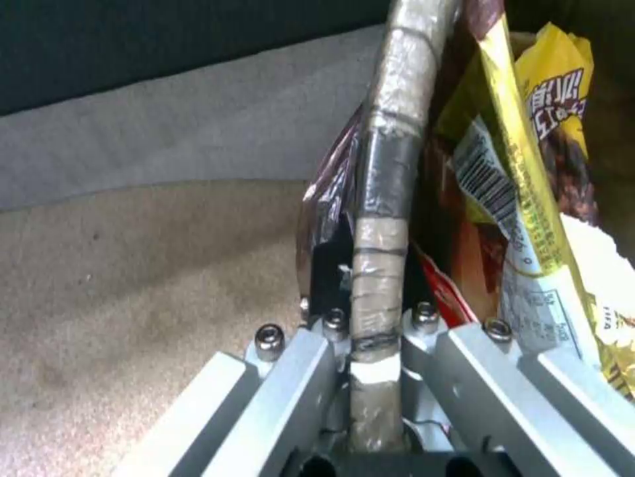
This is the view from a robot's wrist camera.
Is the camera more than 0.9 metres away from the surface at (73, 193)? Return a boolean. false
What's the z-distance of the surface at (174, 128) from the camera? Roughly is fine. 0.36 metres
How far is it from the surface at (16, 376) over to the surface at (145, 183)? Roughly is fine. 0.20 metres
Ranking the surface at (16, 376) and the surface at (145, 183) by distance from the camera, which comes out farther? the surface at (145, 183)
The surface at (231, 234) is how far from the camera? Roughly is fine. 0.39 metres
